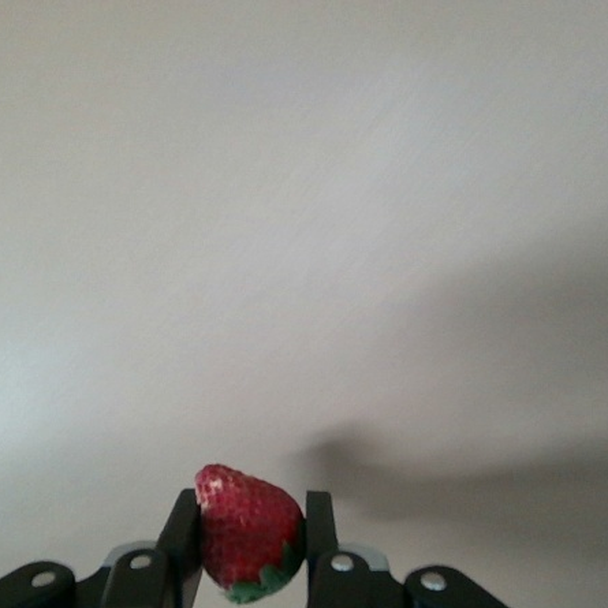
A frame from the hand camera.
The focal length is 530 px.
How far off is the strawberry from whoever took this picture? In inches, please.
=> 5.4 inches.
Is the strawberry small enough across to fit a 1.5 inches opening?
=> Yes.
